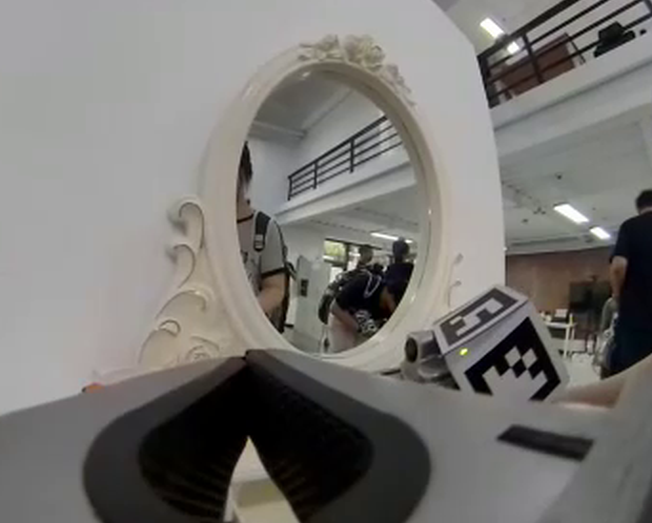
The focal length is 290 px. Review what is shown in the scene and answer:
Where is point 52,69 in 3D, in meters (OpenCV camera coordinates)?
(-0.412, -0.306, 0.251)

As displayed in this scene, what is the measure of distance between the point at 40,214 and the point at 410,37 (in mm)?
1020

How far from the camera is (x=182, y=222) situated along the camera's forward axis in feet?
1.209

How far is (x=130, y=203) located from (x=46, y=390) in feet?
1.000

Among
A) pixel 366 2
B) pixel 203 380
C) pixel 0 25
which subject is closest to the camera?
pixel 203 380

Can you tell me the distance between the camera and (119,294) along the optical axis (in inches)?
12.76

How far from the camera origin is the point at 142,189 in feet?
1.120

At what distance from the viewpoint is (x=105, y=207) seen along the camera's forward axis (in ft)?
1.027

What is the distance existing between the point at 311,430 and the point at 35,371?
43.0cm

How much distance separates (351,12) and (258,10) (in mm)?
279

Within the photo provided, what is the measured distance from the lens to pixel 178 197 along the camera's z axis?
370 millimetres

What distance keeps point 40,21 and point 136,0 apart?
18.9 cm

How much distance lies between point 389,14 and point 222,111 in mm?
672

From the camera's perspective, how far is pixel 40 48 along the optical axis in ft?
0.768

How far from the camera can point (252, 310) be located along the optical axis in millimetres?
424

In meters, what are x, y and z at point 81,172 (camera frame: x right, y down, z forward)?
(-0.337, -0.121, 0.291)

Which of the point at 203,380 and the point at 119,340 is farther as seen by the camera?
the point at 119,340

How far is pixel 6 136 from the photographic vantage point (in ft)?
0.721

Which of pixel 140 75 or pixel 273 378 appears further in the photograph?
pixel 140 75

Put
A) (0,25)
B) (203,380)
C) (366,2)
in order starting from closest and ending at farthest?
(203,380) < (0,25) < (366,2)

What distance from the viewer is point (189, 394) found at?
0.076 meters

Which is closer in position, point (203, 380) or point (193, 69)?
point (203, 380)

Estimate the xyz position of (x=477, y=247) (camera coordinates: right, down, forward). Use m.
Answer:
(0.433, -0.032, 0.839)
